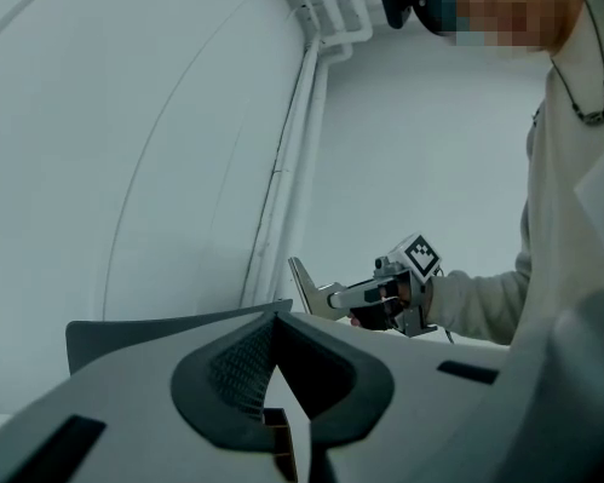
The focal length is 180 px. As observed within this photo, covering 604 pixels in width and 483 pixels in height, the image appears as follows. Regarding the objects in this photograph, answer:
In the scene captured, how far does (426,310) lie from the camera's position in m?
0.272

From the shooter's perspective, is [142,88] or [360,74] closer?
[142,88]

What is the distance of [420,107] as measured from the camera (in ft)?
3.630

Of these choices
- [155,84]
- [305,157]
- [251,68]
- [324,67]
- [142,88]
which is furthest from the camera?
[324,67]

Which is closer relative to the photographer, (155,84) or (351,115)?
(155,84)

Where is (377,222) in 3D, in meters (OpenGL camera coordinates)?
(0.455, 0.112, -1.084)

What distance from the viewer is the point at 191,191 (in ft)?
1.476

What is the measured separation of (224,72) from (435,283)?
2.691 feet

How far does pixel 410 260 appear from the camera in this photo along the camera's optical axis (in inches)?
10.62

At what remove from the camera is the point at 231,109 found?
512mm

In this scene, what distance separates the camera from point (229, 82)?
47.1 cm

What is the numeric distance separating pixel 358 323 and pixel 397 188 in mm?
1034

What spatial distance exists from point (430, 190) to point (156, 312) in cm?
145.0

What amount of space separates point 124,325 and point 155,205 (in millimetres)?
286

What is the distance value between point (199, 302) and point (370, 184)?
1.131 meters

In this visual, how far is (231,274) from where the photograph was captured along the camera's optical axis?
658 millimetres

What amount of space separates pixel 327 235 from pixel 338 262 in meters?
0.176

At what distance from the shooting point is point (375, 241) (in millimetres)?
1071

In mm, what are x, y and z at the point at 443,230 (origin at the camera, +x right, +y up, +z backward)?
(848, 51, -979)

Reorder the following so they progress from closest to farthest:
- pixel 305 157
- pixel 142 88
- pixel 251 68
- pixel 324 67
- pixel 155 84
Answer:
pixel 142 88 → pixel 155 84 → pixel 251 68 → pixel 305 157 → pixel 324 67

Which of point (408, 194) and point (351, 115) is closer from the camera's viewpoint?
point (408, 194)

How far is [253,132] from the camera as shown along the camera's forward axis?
0.635 metres

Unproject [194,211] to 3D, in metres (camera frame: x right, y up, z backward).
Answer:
(-0.313, 0.086, -0.471)
